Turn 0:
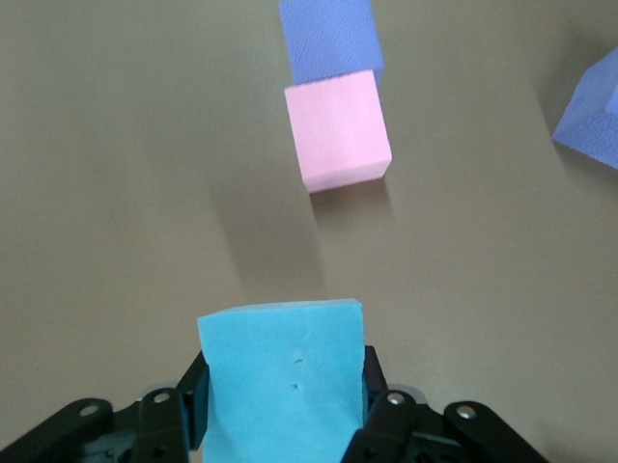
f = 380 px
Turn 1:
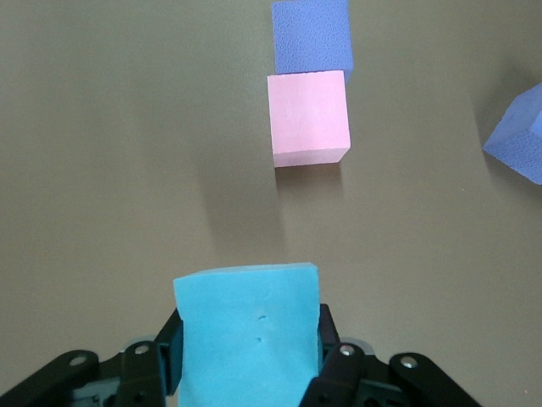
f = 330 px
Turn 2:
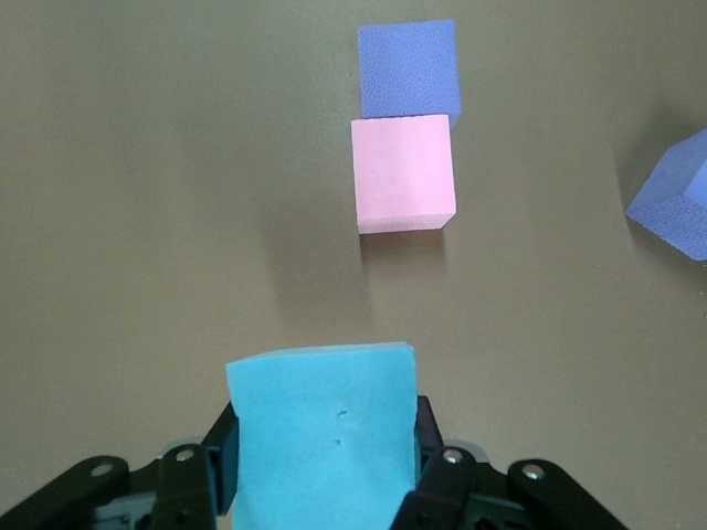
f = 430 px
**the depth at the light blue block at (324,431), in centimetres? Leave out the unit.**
13.4

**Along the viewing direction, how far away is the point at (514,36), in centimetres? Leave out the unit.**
31.9

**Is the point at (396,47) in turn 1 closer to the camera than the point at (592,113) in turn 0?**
No.

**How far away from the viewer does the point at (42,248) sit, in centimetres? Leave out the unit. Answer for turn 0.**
31.9

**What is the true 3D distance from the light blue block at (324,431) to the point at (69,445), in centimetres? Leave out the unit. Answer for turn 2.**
28.5

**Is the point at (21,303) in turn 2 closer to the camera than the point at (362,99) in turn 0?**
No.

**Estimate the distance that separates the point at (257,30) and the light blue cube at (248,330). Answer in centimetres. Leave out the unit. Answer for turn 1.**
28.8

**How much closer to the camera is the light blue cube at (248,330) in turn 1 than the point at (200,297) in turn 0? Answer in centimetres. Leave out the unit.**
17.2

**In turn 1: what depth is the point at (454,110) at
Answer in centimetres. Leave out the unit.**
30.5

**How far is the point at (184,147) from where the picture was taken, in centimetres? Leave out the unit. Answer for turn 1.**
31.5

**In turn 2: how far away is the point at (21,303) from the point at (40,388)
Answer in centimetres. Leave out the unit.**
6.6

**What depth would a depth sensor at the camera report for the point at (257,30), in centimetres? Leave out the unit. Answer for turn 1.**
31.8

